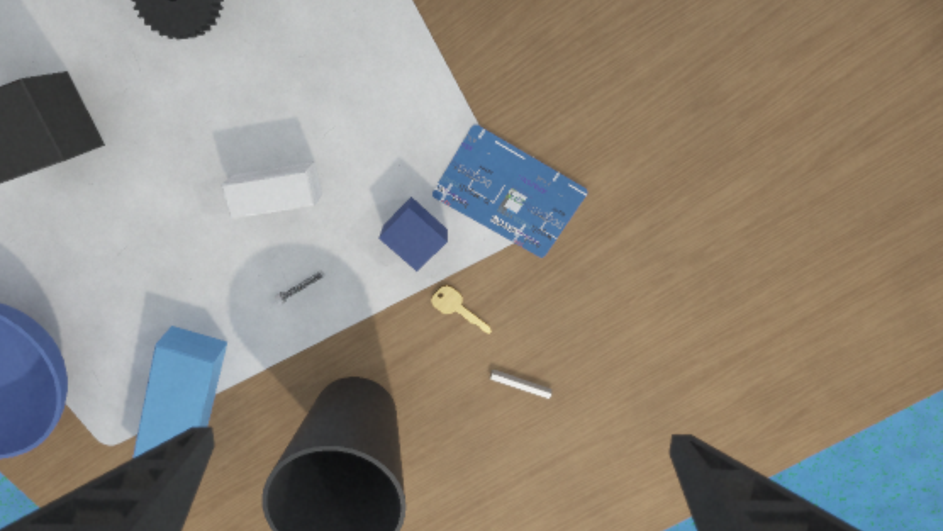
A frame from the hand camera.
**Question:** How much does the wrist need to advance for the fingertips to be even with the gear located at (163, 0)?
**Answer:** About 29cm

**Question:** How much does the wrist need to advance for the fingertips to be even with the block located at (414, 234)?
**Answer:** About 28cm

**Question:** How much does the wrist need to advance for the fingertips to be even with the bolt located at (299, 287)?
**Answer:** About 30cm

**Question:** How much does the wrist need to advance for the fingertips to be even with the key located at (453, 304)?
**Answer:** About 30cm

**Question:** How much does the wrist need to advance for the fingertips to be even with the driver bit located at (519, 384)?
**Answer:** About 30cm

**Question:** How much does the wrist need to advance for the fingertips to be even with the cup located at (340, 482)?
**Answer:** About 27cm

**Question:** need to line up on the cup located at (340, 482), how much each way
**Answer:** Left 7cm and down 24cm

